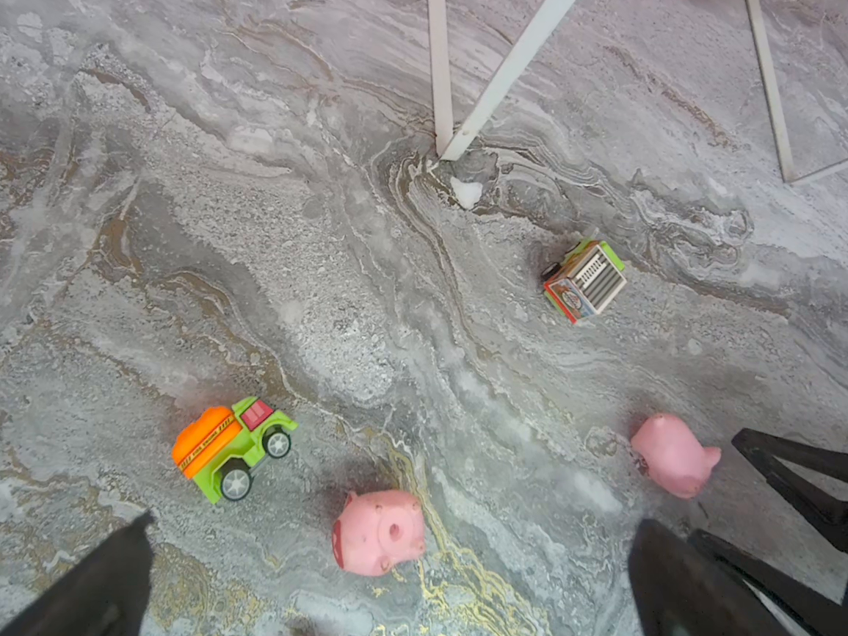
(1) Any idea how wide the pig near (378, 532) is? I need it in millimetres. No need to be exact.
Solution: 43 millimeters
